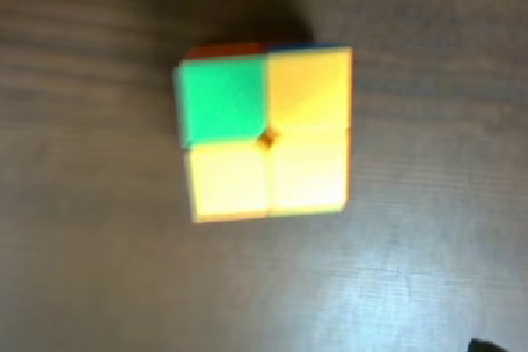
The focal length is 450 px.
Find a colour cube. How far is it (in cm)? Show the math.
Location: (261, 94)
Edges: (182, 133), (348, 133)
Span in the image = 348 - 182 = 166 px
True span ≈ 5.2 cm
Distance from the camera = focal length * true span / span in the image = 450 * 5.2 / 166 = 14.1 cm
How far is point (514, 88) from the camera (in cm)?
18.2
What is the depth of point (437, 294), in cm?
21.9
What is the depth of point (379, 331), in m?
0.228
